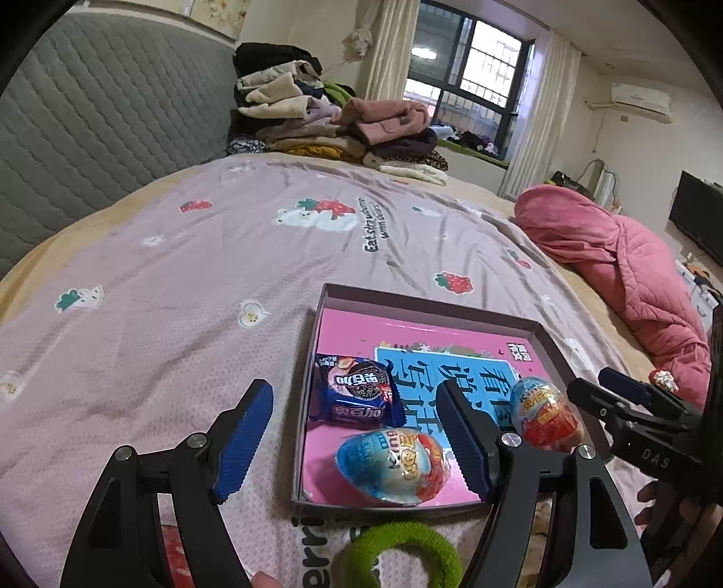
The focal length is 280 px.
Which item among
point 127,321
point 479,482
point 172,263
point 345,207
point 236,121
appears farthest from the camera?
point 236,121

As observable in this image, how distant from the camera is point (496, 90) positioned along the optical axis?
2.328m

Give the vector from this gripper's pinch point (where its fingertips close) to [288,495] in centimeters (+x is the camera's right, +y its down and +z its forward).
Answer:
(-4.5, 8.7, 2.1)

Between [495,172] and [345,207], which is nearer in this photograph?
[345,207]

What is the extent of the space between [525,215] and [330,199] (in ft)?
2.148

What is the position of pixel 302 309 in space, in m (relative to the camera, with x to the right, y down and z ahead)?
(-0.059, -0.001, 0.299)

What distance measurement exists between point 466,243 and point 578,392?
47.0 cm

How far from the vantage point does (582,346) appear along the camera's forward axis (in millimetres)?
365

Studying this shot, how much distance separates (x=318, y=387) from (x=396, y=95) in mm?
2606

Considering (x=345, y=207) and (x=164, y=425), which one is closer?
(x=164, y=425)

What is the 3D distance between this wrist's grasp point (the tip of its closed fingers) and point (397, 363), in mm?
144

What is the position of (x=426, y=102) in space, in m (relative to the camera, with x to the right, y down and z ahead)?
(0.825, -2.468, 2.578)

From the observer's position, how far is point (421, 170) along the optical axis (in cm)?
107.5

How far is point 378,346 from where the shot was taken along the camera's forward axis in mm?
283

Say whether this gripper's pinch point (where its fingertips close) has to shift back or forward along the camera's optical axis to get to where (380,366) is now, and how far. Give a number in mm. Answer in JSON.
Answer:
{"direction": "forward", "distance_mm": 100}

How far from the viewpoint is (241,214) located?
1.455 feet

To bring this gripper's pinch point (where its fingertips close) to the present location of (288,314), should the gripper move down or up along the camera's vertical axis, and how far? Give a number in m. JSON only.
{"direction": "up", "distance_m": 0.030}

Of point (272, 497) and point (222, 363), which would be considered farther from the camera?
point (222, 363)

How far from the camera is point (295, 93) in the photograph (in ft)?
2.977

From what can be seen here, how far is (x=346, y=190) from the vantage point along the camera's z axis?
25.81 inches

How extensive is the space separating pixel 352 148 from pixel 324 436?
1169mm

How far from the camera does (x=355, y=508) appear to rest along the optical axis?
0.126 m

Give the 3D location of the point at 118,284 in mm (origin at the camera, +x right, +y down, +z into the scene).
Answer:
(-287, -31, 243)

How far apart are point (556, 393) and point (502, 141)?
12.202 ft

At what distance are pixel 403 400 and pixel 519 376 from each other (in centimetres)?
15.8

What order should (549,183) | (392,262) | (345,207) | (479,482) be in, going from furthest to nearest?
(549,183)
(345,207)
(392,262)
(479,482)

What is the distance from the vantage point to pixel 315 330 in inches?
9.70
